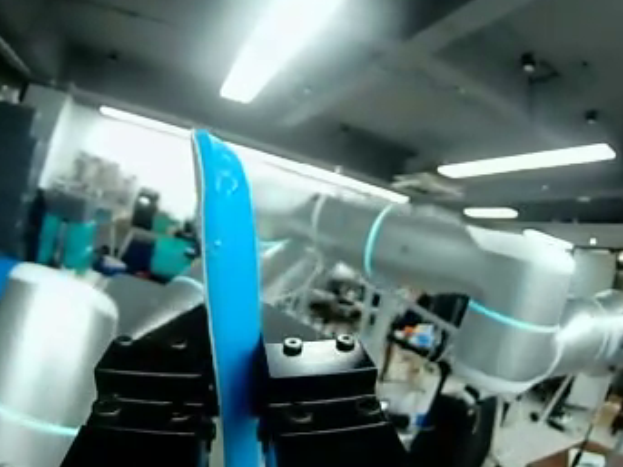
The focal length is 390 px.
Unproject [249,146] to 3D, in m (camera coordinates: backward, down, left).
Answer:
(-5.932, -1.381, 0.970)

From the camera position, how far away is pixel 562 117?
370.2 centimetres

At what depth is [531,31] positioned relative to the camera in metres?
2.598

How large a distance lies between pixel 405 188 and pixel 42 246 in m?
6.222

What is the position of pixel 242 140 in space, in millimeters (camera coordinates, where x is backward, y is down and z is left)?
(-5872, -1460, 1078)

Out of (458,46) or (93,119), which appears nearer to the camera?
(458,46)

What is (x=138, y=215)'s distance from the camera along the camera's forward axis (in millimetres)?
5882

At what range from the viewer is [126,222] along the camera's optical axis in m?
5.845

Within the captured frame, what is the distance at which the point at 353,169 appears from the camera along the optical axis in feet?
21.337

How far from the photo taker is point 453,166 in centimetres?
439.9

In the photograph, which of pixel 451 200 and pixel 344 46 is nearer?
pixel 344 46

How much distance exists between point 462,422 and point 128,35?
17.539ft

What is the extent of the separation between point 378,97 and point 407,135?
1.212 metres

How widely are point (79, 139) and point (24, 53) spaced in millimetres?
1968

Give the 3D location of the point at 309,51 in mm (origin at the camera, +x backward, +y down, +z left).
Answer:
(-3839, -1950, -31)

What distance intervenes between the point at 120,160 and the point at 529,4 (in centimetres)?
607.5

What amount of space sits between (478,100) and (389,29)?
1581 mm

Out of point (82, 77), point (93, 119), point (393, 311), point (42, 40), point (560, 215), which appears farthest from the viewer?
point (560, 215)

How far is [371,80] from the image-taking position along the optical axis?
3771 millimetres

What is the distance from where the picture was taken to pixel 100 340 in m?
0.243

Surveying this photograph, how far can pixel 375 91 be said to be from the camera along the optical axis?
4.436m

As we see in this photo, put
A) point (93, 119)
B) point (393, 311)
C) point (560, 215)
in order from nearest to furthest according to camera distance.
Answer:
point (393, 311), point (93, 119), point (560, 215)

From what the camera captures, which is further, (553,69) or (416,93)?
(416,93)
